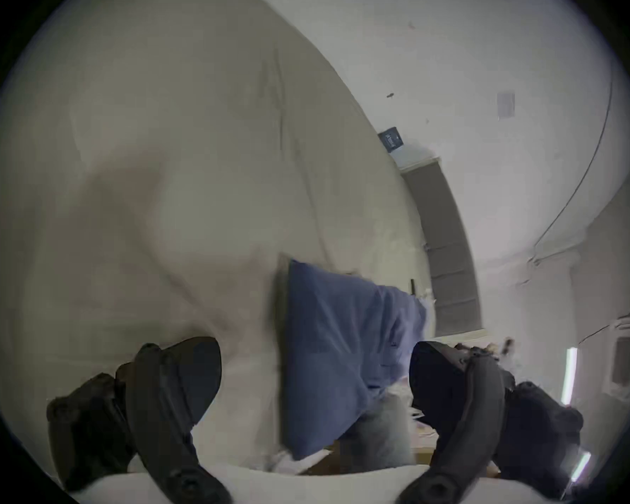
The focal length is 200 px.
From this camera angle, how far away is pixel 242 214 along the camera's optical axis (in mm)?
139

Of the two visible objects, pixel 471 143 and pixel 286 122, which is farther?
pixel 471 143

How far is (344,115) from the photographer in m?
0.462

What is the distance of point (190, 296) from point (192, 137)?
10.8cm

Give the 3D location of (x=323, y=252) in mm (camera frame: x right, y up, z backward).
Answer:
(10, -1, -220)

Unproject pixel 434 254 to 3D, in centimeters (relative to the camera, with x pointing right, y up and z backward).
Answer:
(67.6, -1.5, -100.8)

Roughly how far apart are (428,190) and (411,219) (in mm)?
411

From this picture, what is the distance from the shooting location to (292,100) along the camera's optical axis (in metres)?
0.237

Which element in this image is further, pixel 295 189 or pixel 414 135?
pixel 414 135

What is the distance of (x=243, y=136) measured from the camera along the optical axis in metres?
0.151

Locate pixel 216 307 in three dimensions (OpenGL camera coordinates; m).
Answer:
(-0.060, -0.034, -0.110)

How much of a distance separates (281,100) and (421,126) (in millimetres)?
1233

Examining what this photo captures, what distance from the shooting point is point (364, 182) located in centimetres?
42.3

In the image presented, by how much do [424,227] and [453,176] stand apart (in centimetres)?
80.5

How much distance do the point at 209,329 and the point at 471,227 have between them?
3.051 metres

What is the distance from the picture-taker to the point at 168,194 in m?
0.095

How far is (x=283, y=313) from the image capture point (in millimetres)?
153

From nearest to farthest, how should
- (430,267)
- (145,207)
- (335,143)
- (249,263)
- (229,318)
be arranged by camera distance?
(145,207) < (229,318) < (249,263) < (335,143) < (430,267)

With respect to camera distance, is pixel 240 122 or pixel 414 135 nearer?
pixel 240 122

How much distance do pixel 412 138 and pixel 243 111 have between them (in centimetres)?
135.2

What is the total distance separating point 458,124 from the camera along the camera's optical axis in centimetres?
91.9

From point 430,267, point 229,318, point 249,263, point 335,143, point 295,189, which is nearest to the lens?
point 229,318

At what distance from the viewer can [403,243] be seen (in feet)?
2.187
